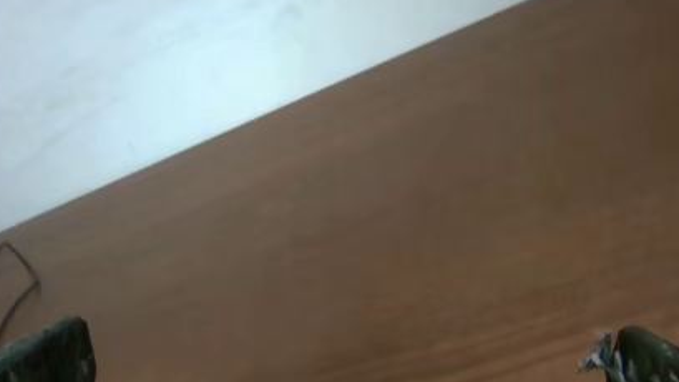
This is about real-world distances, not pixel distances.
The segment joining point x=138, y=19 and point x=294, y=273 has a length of 36.8 cm.
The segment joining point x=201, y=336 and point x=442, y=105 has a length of 28.0 cm.
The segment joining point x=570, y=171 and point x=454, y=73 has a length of 20.2 cm.
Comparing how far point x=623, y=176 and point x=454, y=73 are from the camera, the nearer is point x=623, y=176.
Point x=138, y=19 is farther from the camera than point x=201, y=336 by 19.7 cm.
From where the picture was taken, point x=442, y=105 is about 48.7 cm away.
